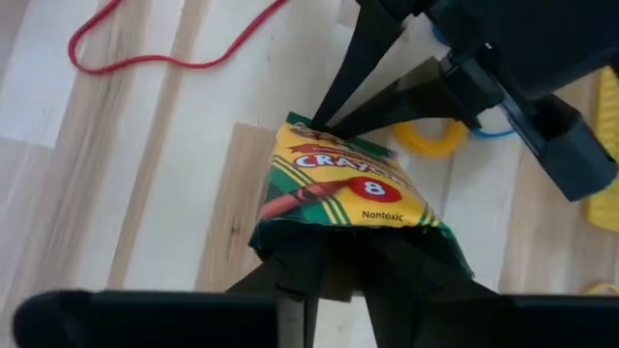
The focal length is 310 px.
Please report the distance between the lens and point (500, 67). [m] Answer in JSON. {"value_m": 0.119}
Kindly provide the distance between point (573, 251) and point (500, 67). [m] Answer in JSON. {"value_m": 0.157}
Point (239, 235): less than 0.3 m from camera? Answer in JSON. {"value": true}
